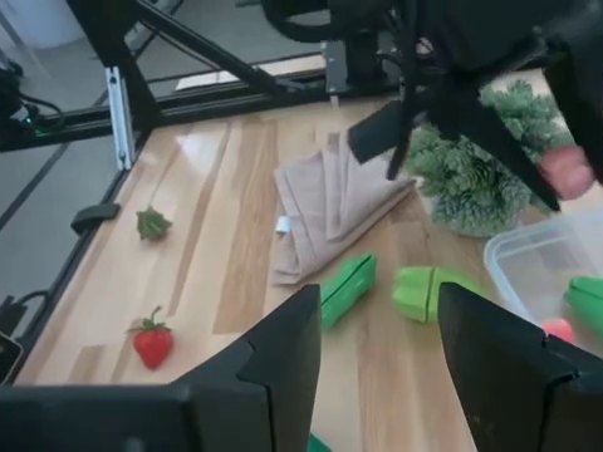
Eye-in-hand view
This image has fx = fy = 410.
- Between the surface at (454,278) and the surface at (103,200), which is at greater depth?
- The surface at (103,200).
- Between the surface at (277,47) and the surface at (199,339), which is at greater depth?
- The surface at (277,47).
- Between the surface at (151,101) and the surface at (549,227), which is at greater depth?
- The surface at (151,101).
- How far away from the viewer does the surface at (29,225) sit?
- 211.0 centimeters.
